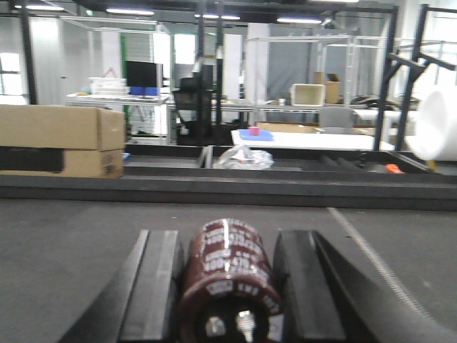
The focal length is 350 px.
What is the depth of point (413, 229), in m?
0.959
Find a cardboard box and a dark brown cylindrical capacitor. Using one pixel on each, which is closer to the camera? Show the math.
Cardboard box: pixel (53, 141), depth ≈ 97.5 cm
Dark brown cylindrical capacitor: pixel (230, 303), depth ≈ 9.5 cm
Compare the depths: 9.5 < 97.5
Answer: dark brown cylindrical capacitor
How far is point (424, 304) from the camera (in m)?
0.656
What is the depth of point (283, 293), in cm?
9.4
